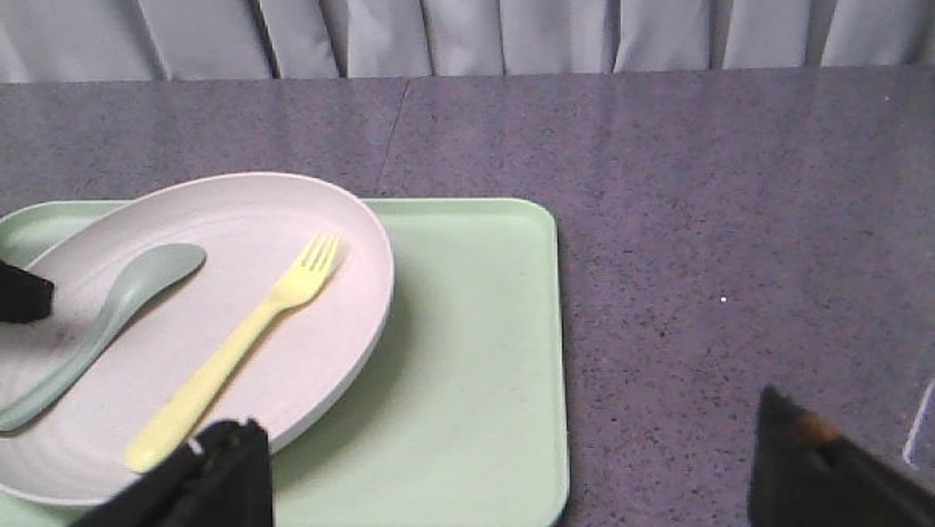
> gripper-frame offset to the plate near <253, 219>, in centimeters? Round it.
Left by 16 centimeters, down by 8 centimeters, forward by 37 centimeters.
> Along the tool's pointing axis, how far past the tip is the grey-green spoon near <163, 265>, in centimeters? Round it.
33 centimeters.
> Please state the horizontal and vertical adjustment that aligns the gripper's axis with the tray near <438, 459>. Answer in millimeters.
Left by 29 millimeters, down by 143 millimeters.
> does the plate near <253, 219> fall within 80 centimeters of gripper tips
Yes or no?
Yes.
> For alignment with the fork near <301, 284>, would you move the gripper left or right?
Left.
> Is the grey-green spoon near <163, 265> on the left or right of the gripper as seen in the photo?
Left.
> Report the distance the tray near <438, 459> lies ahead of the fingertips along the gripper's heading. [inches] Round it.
8 inches.
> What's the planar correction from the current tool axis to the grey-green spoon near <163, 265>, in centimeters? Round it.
Left by 20 centimeters, down by 9 centimeters.
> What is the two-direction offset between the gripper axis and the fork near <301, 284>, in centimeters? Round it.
Left by 12 centimeters, down by 10 centimeters.
